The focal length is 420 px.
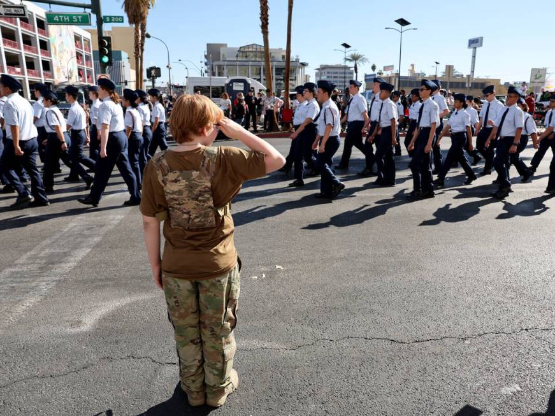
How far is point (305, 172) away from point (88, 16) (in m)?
10.0

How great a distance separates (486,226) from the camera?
6044mm

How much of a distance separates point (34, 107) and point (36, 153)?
2.42 m

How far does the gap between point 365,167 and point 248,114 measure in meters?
11.5

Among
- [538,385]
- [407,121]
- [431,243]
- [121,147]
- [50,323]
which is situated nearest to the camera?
[538,385]

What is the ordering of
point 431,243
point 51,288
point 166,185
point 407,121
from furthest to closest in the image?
point 407,121 > point 431,243 > point 51,288 > point 166,185

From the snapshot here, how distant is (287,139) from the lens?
18557mm

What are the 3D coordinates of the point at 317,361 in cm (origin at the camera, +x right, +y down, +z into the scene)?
(27, 106, 293)

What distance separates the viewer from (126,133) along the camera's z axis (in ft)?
26.1

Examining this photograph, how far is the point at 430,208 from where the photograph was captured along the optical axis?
279 inches

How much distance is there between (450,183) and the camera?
912 cm

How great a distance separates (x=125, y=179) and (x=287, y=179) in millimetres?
3665

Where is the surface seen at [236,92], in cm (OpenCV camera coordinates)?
(-315, -898, 3292)

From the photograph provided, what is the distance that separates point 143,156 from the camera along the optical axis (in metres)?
9.55

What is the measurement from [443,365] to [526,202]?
5.71 metres

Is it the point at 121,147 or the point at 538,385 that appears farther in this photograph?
the point at 121,147

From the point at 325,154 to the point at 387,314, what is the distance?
449 centimetres

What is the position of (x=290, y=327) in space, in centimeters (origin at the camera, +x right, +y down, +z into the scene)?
(11, 95, 336)

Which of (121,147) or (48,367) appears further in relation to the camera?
(121,147)

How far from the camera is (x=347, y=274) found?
4.40 m

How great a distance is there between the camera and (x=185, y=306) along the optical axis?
7.76ft

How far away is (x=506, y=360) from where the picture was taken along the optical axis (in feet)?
9.54

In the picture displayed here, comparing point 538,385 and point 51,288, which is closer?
point 538,385
